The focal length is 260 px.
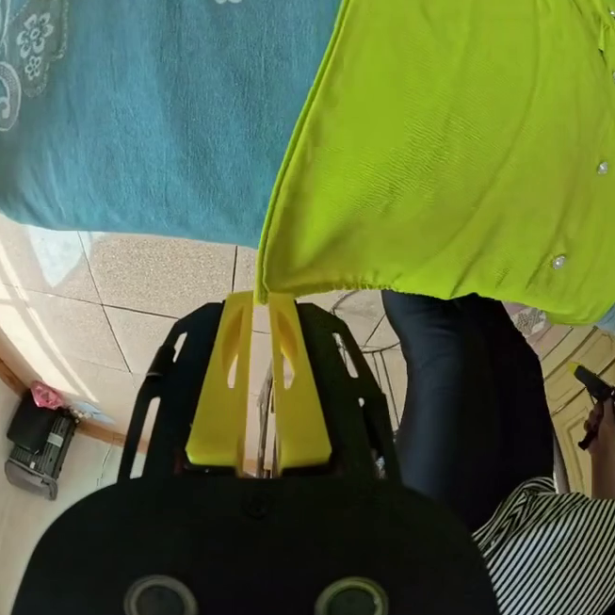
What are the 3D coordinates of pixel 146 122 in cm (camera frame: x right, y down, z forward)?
(-12.4, -15.2, 15.5)

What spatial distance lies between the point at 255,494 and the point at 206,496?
11 millimetres

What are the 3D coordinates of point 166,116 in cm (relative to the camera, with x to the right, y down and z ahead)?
(-10.5, -15.3, 15.5)

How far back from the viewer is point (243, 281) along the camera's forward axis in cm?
102.2

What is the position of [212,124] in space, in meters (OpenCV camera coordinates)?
(-0.068, -0.143, 0.167)

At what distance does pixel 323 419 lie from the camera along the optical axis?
0.073 m

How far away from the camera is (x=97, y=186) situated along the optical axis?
183 mm

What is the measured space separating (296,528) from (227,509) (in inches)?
0.59

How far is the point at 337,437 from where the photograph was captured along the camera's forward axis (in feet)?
0.226

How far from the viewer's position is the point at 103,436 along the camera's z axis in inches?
100.74

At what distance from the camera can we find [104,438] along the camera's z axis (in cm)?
255.6

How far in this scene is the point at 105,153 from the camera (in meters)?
0.164

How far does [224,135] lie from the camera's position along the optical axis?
0.174m

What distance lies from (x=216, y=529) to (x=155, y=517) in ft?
0.044

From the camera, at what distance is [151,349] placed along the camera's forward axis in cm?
134.4
